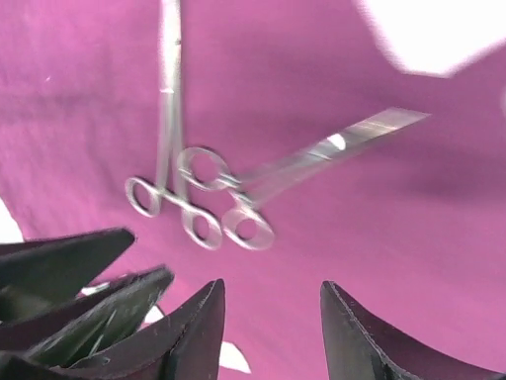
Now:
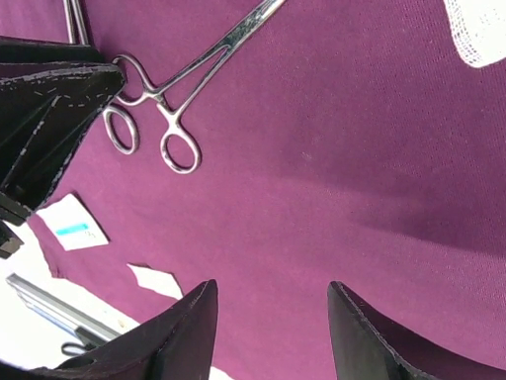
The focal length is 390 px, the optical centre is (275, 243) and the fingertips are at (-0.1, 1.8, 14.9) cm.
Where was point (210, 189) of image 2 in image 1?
[281, 268]
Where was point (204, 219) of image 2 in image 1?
[274, 295]
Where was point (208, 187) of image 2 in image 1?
[279, 267]
